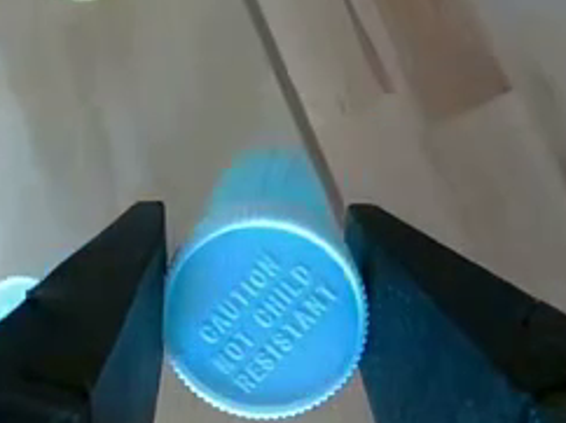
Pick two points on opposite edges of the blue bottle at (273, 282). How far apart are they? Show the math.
Real size ≈ 2.3 cm
Edges: (164, 325), (349, 254)
Size in the image = sqrt((349 - 164)^2 + (325 - 254)^2) = 198 px
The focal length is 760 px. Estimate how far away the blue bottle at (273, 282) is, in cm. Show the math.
Depth = focal length * real size / size in the image = 760 * 2.3 / 198 = 8.8 cm
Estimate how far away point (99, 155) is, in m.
0.224
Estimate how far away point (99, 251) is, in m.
0.086
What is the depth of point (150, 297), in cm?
8.3
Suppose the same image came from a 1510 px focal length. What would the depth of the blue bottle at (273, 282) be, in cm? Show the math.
Depth = focal length * real size / size in the image = 1510 * 2.3 / 198 = 17.5 cm
